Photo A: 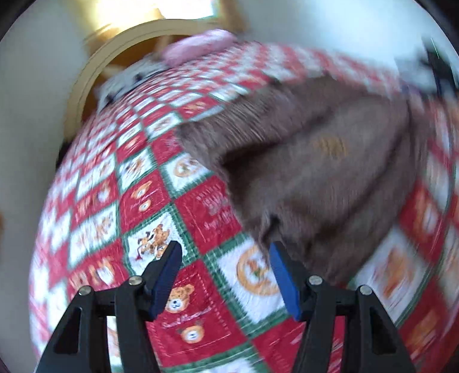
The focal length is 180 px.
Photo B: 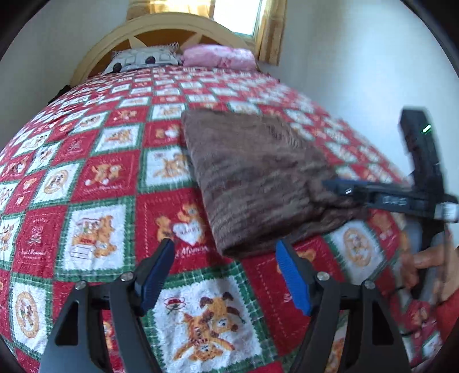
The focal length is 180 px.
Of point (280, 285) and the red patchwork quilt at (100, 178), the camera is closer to point (280, 285).
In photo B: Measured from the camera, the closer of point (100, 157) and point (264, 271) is point (264, 271).
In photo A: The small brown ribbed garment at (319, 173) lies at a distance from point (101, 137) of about seven hundred twenty-one millimetres.
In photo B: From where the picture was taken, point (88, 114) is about three hundred twelve millimetres away.
